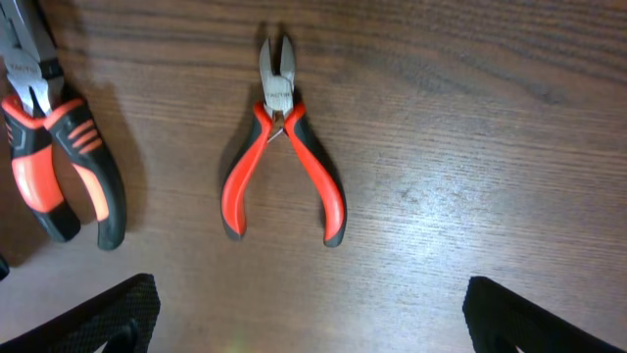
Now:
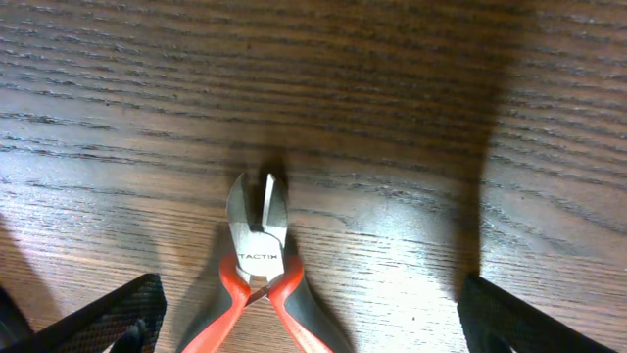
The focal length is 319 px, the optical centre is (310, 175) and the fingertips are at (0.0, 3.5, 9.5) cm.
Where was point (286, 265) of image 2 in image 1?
[295, 102]
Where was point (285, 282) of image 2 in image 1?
[294, 113]
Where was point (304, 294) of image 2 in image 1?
[306, 128]
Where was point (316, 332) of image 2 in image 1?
[315, 155]
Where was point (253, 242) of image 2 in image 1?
[274, 84]
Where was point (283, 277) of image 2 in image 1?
[293, 110]
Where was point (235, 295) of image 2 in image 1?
[264, 125]
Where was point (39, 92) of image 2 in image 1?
out of view
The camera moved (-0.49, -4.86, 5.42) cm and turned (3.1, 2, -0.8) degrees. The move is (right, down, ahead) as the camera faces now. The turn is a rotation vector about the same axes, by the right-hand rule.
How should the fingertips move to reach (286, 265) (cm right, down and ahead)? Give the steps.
Match in image 1: (295, 102)
Lens distortion: small
With the camera's turn undone = (295, 102) rotated by (-3.1, -2, 0.8) degrees = (285, 120)
Disparity in y = 120 − 265 = -145 px
Pixels from centre = 120 − 175 = -55 px
Depth = (focal length × move down − pixels from centre × move ahead) ÷ disparity = (319 × (-4.86) − (-55) × 5.42) ÷ (-145) = (-1550.34 − (-298.1)) ÷ (-145) = -1252.24 ÷ (-145) = 8.6 cm
Right of the camera = (x − centre x) × depth ÷ focal length = (286 − 310) × 8.6 ÷ 319 = -0.6 cm
Down from the camera = (y − centre y) × depth ÷ focal length = (265 − 175) × 8.6 ÷ 319 = 2.4 cm
Offset = (right, down, depth) − fingertips = (-0.6, 2.4, 8.6) − (0.0, 3.5, 9.5) = (-0.6, -1.1, -0.9) cm
Between the fingers? maybe
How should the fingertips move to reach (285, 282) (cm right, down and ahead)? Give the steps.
Match in image 1: (294, 113)
Lens distortion: small
With the camera's turn undone = (294, 113) rotated by (-3.1, -2, 0.8) degrees = (284, 130)
Disparity in y = 130 − 282 = -152 px
Pixels from centre = 130 − 175 = -45 px
Depth = (focal length × move down − pixels from centre × move ahead) ÷ disparity = (319 × (-4.86) − (-45) × 5.42) ÷ (-152) = (-1550.34 − (-243.9)) ÷ (-152) = -1306.44 ÷ (-152) = 8.6 cm
Right of the camera = (x − centre x) × depth ÷ focal length = (285 − 310) × 8.6 ÷ 319 = -0.7 cm
Down from the camera = (y − centre y) × depth ÷ focal length = (282 − 175) × 8.6 ÷ 319 = 2.9 cm
Offset = (right, down, depth) − fingertips = (-0.7, 2.9, 8.6) − (0.0, 3.5, 9.5) = (-0.7, -0.6, -0.9) cm
Between the fingers? yes
